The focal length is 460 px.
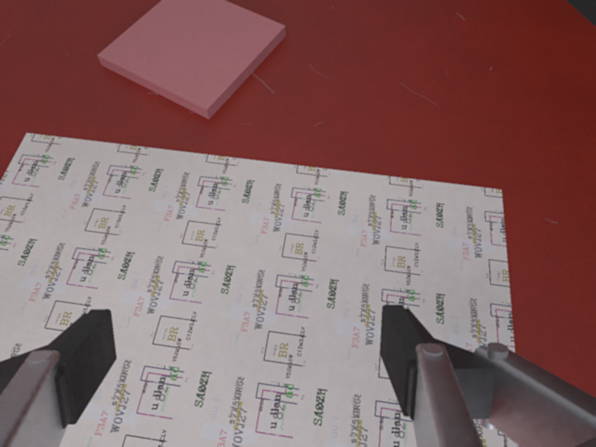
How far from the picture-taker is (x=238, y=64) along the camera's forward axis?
311 mm

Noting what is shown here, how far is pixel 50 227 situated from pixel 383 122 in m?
0.211

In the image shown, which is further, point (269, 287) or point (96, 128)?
point (96, 128)

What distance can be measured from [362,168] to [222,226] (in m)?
0.092

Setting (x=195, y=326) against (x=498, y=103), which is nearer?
(x=195, y=326)

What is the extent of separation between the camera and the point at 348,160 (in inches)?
11.18

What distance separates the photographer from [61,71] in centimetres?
31.9

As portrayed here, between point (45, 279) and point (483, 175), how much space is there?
0.257 metres

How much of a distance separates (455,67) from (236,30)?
0.157m

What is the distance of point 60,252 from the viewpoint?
0.830ft

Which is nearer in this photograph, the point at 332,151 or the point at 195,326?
the point at 195,326

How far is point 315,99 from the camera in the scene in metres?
0.308

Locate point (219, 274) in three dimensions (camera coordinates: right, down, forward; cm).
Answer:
(-4.2, 2.7, 24.7)

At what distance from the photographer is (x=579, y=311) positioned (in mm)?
238

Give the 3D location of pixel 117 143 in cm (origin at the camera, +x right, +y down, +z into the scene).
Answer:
(-11.3, -5.0, 28.9)

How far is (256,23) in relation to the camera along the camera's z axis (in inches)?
13.02

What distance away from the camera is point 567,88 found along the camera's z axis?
0.314 meters
